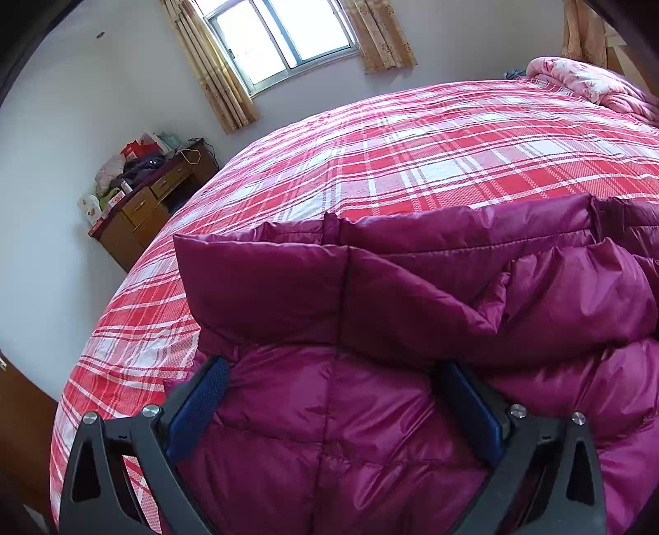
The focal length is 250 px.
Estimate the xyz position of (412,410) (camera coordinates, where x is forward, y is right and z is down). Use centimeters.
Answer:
(8.3, 3.0, 4.7)

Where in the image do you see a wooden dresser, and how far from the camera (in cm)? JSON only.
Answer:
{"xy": [143, 210], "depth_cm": 129.2}

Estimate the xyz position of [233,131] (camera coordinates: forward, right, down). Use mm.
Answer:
(1777, -846, -1315)

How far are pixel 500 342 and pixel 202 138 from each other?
8.233ft

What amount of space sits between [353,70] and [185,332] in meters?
2.013

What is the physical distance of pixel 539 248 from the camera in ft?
0.251

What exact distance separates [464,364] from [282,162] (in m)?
0.536

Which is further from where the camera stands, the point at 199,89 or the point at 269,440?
the point at 199,89

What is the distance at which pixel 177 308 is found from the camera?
25.9 cm

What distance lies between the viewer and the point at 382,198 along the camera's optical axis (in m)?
0.239

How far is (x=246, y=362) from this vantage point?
0.105 metres

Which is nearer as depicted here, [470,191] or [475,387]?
[475,387]

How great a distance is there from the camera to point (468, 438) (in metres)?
0.068

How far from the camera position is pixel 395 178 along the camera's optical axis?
0.261 meters

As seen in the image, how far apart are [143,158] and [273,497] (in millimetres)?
2305

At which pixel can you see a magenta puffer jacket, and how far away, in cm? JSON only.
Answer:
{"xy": [412, 288], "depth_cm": 7.8}

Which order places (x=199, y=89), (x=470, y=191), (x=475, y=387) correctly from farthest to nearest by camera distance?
(x=199, y=89)
(x=470, y=191)
(x=475, y=387)

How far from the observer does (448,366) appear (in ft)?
0.281

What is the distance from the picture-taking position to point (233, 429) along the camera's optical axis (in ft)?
0.286
